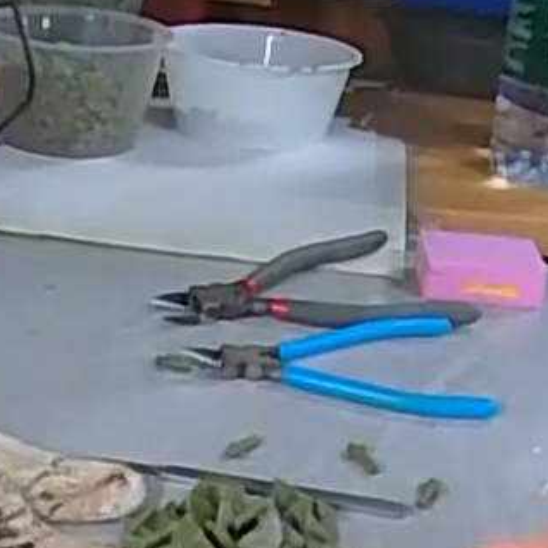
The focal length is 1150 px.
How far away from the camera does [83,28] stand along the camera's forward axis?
0.947 meters

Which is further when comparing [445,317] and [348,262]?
[348,262]

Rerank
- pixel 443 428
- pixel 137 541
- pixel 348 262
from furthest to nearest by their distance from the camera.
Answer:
pixel 348 262, pixel 443 428, pixel 137 541

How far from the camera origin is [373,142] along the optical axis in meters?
0.964

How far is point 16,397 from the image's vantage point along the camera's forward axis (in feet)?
1.854

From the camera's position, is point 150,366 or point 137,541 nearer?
point 137,541

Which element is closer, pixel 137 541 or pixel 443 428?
pixel 137 541

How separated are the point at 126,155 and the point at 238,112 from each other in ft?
0.303

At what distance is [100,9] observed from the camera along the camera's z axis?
3.067 ft

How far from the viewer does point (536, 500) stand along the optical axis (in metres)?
0.497

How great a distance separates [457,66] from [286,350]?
623mm

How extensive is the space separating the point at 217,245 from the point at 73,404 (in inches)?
8.04

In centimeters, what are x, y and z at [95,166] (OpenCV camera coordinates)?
(-13.1, -7.9, 84.2)

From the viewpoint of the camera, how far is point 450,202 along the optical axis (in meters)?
0.845

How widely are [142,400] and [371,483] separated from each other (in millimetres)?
127

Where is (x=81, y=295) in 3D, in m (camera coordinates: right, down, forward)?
(-0.110, 0.012, 0.665)

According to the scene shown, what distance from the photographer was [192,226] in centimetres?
76.1

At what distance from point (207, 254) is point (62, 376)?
0.179 meters

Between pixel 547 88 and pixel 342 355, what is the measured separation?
0.360m

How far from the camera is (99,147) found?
0.853 m

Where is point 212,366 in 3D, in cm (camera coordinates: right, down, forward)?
(-3.1, 4.6, 58.6)

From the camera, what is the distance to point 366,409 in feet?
1.839

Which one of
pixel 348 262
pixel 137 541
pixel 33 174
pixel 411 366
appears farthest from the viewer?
pixel 33 174
